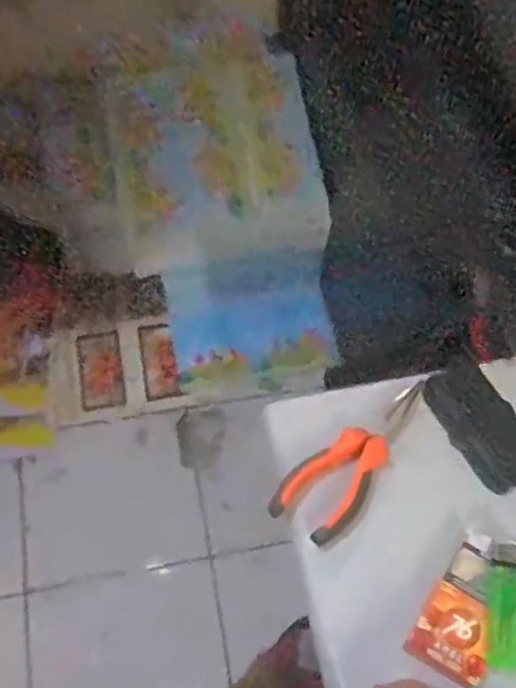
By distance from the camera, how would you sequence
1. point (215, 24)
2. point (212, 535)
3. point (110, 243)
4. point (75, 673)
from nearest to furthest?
point (75, 673), point (212, 535), point (215, 24), point (110, 243)

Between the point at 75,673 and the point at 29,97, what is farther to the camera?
the point at 29,97

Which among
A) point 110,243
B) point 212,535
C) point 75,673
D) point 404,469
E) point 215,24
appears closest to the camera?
point 404,469

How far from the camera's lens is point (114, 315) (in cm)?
144.9

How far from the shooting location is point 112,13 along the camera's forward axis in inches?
53.29

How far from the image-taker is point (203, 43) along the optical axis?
130.0 cm

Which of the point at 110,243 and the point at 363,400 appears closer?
the point at 363,400

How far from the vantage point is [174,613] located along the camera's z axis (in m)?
1.061

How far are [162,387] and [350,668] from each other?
99.6cm

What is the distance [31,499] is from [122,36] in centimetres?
85.3

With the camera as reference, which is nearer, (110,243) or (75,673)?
(75,673)

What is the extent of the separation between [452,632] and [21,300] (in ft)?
4.028

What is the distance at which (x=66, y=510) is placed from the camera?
1237 millimetres

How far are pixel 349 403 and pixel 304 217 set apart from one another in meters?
0.861

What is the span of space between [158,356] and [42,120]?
1.563 ft

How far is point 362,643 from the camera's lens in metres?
0.431

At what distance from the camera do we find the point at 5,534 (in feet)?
3.996

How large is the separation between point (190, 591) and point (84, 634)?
17.8cm

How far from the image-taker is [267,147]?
1.299 metres

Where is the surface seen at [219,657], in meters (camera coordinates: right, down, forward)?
(-0.063, 0.495, 1.003)

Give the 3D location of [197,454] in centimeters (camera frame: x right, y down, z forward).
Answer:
(-11.2, 21.2, 126.3)

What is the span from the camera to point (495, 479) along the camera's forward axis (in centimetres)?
48.3

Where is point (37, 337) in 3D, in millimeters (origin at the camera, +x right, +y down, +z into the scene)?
(-431, 2, 1426)
